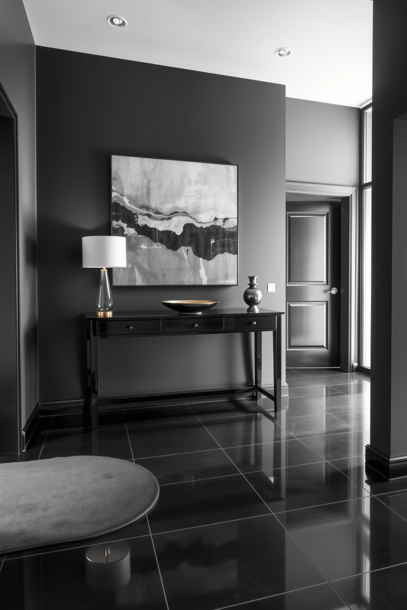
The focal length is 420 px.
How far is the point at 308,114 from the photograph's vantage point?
4.74m

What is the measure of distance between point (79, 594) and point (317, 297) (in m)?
4.28

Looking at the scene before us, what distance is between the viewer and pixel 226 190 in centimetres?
389

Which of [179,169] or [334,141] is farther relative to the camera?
[334,141]

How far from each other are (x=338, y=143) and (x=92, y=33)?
116 inches

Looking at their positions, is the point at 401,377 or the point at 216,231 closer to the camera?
the point at 401,377

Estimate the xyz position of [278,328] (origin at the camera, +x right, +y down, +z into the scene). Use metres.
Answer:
(0.65, 0.20, 3.63)

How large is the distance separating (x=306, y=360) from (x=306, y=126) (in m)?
2.77

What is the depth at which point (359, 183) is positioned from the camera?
501cm

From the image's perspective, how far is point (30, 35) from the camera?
3193 mm

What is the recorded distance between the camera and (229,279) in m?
3.93

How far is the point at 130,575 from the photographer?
1.60m

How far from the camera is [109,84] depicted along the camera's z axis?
358cm

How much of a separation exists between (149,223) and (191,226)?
38 cm

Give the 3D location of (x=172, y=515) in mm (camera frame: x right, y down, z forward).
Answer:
(-151, 1022, 2035)

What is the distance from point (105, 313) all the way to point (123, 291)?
15.8 inches

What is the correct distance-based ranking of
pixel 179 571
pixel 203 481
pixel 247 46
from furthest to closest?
pixel 247 46 → pixel 203 481 → pixel 179 571

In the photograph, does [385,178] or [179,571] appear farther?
[385,178]

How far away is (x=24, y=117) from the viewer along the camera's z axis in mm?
2939

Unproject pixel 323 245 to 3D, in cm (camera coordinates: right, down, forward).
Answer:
(148, -73, 515)

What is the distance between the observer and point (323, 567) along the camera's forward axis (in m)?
1.64

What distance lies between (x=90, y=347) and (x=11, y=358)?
63 cm

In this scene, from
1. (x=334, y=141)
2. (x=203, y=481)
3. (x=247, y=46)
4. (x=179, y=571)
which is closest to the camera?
(x=179, y=571)
